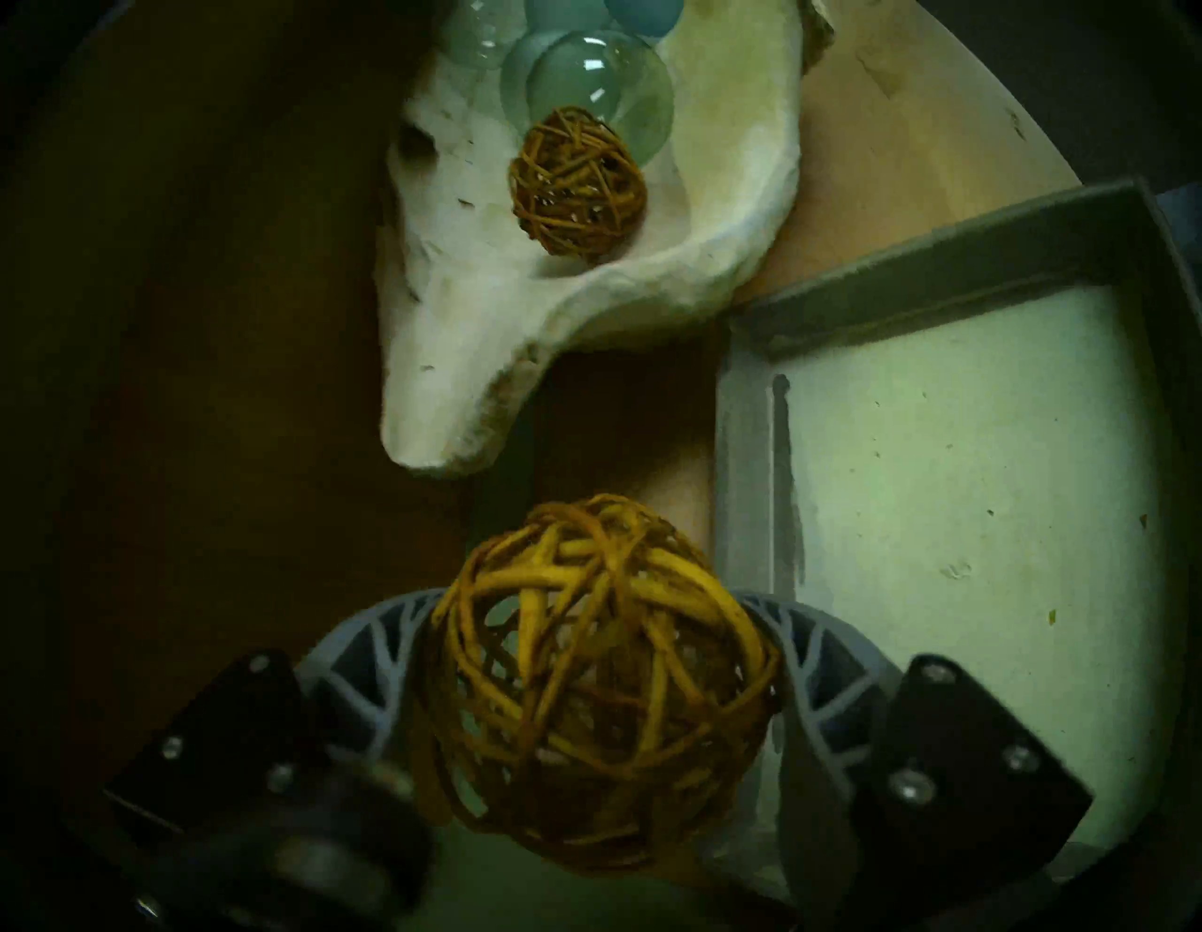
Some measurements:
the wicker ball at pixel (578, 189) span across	7.2cm.
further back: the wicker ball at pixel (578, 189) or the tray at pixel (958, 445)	The wicker ball.
